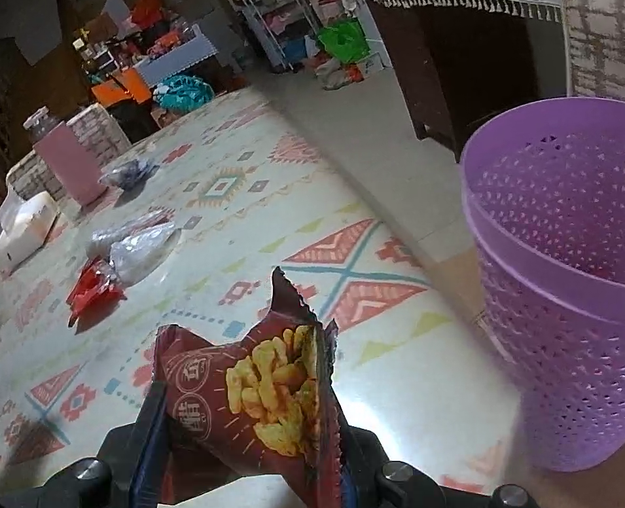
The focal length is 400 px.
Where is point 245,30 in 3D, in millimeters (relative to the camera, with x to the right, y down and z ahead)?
(-658, -2610, 4110)

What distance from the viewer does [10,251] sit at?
0.542 metres

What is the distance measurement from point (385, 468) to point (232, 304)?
0.196 metres

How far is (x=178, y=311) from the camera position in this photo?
0.275m

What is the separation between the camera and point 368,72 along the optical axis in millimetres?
2949

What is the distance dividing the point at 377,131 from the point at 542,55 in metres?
1.020

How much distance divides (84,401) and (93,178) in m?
0.473

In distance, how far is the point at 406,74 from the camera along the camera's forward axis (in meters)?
1.615

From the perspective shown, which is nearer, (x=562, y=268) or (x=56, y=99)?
(x=562, y=268)

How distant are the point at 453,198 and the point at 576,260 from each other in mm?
1204

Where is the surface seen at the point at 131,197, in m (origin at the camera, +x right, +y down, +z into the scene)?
(-0.251, -0.084, 0.522)

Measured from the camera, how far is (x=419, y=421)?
0.506 ft

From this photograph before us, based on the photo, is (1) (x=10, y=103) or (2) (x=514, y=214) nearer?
(2) (x=514, y=214)

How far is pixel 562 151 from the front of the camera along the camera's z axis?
0.283m

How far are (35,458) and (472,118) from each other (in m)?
1.720

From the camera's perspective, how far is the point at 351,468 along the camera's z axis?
2.99 inches

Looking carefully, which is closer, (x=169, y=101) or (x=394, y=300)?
(x=394, y=300)

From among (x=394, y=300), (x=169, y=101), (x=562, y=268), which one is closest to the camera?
(x=562, y=268)

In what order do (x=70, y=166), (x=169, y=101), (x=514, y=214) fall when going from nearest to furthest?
(x=514, y=214), (x=70, y=166), (x=169, y=101)

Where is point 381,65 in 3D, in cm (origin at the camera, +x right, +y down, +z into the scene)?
(59.5, -149.4, 292.6)

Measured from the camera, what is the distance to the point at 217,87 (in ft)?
9.536

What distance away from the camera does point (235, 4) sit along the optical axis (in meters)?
4.070

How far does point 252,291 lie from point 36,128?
524 mm
